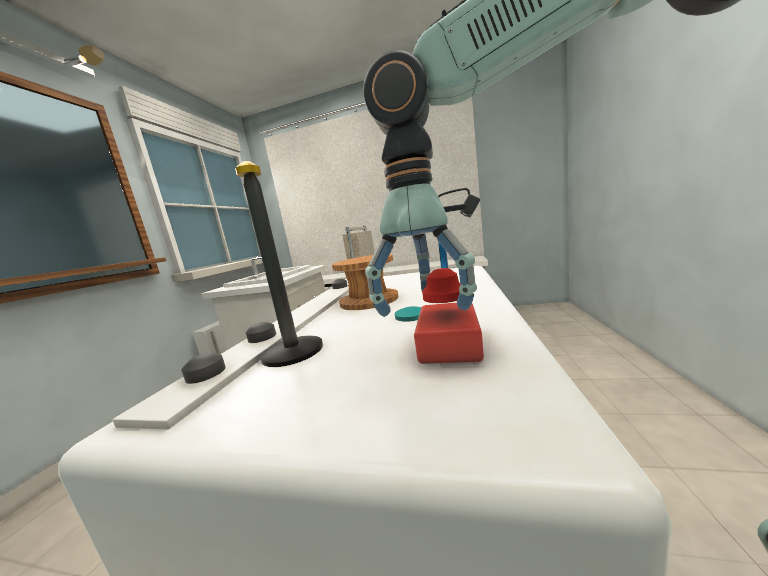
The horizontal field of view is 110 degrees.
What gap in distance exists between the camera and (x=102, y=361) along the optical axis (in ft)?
5.562

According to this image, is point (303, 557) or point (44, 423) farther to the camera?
point (44, 423)

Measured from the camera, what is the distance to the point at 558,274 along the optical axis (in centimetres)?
280.7

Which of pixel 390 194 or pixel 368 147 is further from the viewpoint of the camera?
pixel 368 147

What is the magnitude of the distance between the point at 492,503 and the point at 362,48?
9.957ft

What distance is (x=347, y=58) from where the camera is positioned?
2380 millimetres

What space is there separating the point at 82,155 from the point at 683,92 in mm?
3338

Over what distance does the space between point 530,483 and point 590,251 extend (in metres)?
2.737

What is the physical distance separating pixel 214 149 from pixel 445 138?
7.303 feet

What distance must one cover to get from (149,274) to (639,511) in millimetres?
2587

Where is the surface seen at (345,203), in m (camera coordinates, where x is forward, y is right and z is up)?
(2.757, -0.395, 0.866)

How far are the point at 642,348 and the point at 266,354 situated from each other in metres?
2.347

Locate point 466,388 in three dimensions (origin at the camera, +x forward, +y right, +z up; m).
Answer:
(0.309, 0.095, -0.115)

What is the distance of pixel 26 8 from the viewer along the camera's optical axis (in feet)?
4.964

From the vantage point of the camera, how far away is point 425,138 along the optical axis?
309 mm

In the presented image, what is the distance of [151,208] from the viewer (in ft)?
6.796

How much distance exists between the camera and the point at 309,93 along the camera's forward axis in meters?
2.846

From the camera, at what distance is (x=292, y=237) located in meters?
2.976

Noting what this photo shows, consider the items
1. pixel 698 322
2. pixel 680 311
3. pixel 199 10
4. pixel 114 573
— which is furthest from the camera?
pixel 199 10

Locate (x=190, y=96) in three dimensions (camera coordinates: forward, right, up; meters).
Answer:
(2.505, -1.802, 1.784)

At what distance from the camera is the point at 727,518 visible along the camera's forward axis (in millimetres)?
843

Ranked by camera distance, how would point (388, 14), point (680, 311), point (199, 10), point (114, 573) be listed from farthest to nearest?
point (388, 14), point (199, 10), point (680, 311), point (114, 573)
